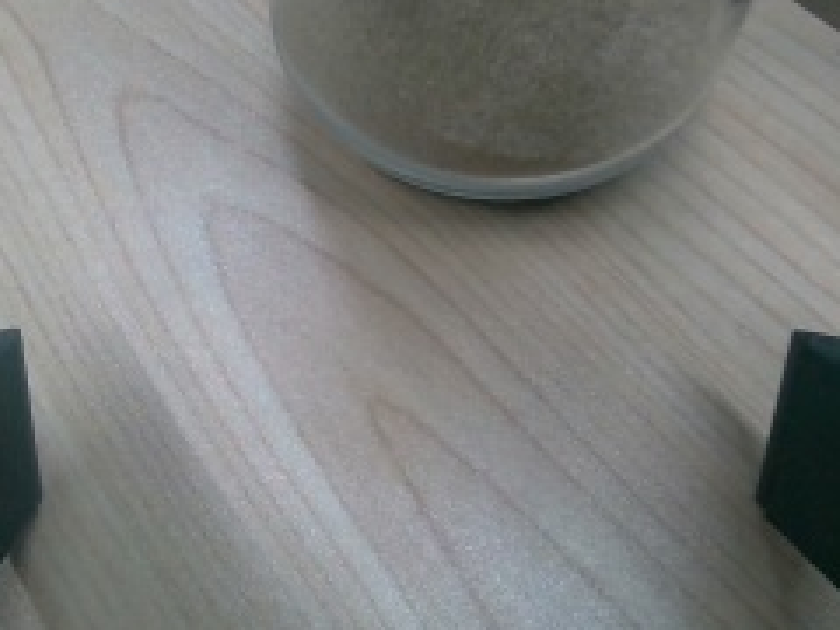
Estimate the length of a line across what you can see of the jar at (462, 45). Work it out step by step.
True span ≈ 6.5 cm
Edge pixels: (278, 45), (729, 45)
Span in the image = 729 − 278 = 451 px
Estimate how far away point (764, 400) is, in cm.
10.8
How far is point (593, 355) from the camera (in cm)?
11.2
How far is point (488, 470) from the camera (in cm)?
10.3
